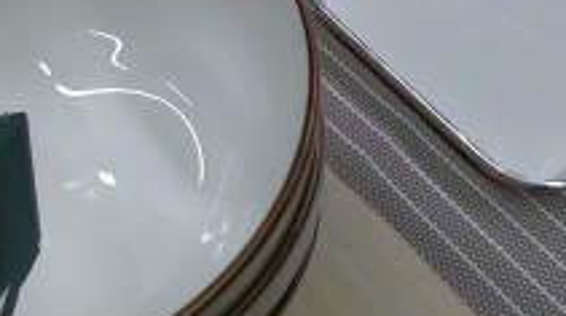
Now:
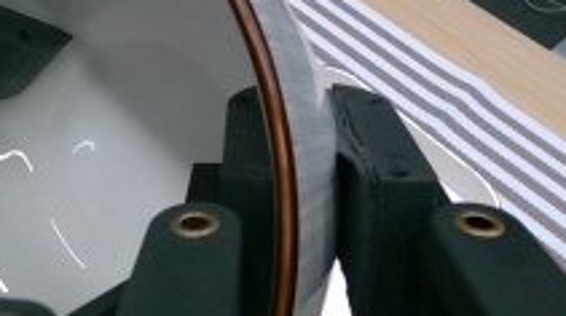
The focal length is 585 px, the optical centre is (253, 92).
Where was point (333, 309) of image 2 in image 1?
[497, 140]
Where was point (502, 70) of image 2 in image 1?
out of view
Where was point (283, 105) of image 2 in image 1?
moved
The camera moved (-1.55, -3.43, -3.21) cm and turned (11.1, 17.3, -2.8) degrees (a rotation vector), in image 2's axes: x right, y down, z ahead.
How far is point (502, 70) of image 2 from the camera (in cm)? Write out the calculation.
Same point in image 1: out of view, so can't triangulate
Depth ≈ 47.1 cm
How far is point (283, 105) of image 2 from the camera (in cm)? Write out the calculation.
Same point in image 1: it moved, so can't triangulate
Depth ≈ 7.4 cm
